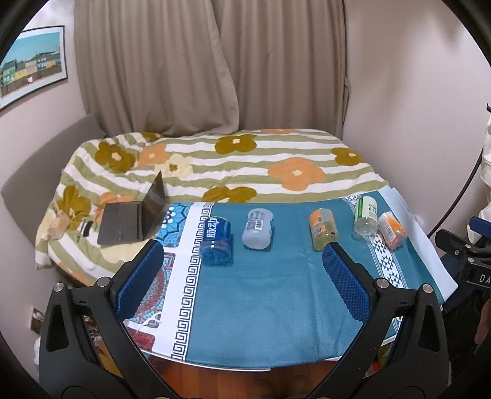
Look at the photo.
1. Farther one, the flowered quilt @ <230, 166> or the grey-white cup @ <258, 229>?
The flowered quilt
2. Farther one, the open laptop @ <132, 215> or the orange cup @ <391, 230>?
The open laptop
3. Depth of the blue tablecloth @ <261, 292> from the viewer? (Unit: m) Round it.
0.32 meters
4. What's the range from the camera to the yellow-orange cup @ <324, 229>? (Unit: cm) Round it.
36 centimeters
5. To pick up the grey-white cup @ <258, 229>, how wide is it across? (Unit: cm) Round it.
6 centimeters
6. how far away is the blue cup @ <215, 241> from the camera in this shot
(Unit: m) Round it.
0.35 meters
